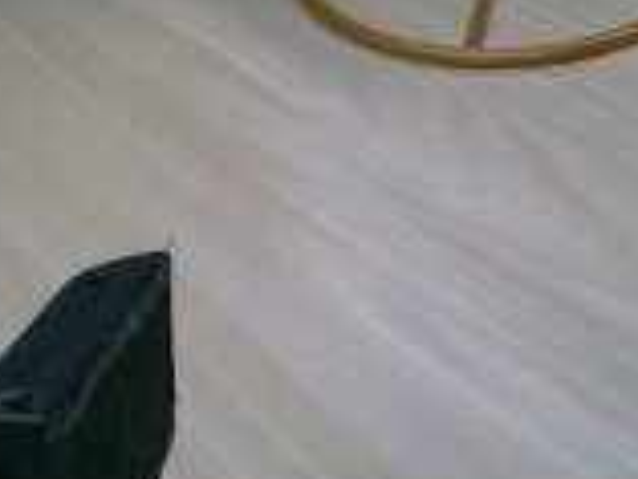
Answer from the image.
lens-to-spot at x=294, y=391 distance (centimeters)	21
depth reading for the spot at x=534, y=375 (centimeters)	20
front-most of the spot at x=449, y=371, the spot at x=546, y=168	spot at x=449, y=371
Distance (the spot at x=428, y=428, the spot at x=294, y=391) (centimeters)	3
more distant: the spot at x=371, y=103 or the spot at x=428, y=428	spot at x=371, y=103
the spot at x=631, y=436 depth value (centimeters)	18
